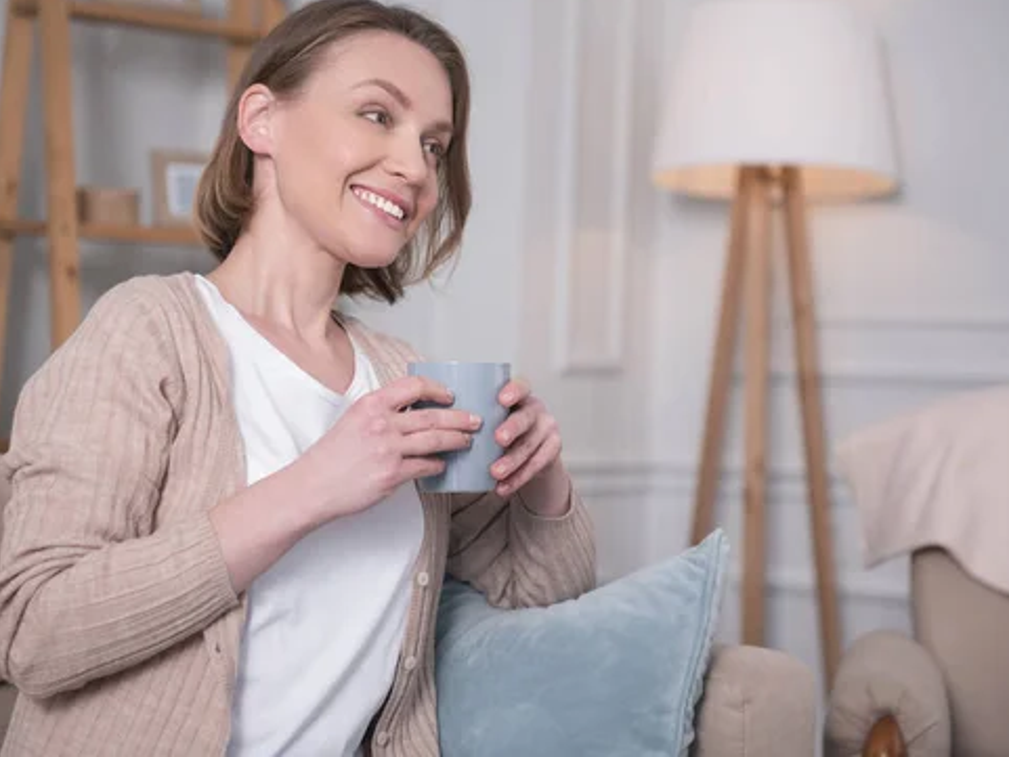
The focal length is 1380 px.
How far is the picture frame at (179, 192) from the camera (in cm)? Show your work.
Edge pixels: (177, 150), (177, 225)
Physical size ≈ 17.1 cm
Apparent size = 225 - 150 = 75 px
Depth = focal length · physical size / apparent size = 1380 · 17.1 / 75 = 314.6 cm
